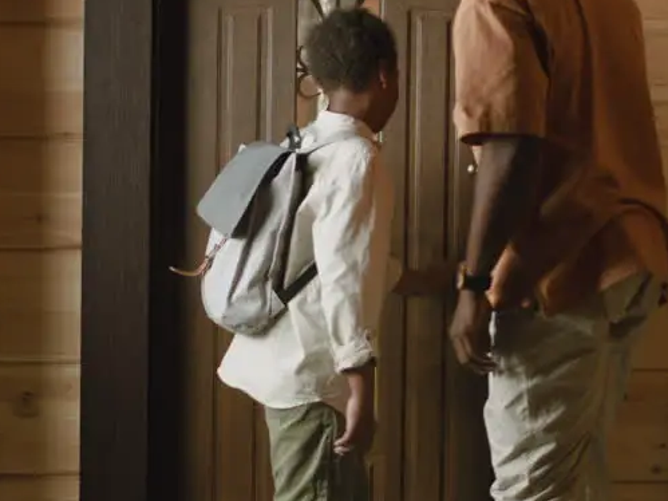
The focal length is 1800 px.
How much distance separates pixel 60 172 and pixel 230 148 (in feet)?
1.19

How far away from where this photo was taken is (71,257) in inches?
145

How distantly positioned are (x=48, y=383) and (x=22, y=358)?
0.25ft

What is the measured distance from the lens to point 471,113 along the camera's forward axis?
2.91m

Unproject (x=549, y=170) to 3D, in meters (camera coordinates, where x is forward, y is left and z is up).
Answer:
(3.03, -0.36, 0.13)

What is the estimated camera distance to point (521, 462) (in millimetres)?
3023

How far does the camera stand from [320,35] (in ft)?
11.1

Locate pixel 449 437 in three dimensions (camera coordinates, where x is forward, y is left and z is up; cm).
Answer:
(380, -24, -40)

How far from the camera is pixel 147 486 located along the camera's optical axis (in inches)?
146

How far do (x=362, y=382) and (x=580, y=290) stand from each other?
46 cm

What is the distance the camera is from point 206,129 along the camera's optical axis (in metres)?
3.79

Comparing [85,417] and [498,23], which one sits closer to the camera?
[498,23]

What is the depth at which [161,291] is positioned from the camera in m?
3.76

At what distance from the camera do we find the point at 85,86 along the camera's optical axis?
366 cm

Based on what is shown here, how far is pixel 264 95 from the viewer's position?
12.4 feet

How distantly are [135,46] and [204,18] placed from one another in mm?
196

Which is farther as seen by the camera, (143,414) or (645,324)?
(143,414)

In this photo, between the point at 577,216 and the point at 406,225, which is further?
the point at 406,225

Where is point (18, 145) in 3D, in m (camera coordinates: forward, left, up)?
(3.68, 0.65, 0.21)

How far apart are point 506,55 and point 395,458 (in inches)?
46.8

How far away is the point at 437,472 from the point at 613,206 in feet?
3.19
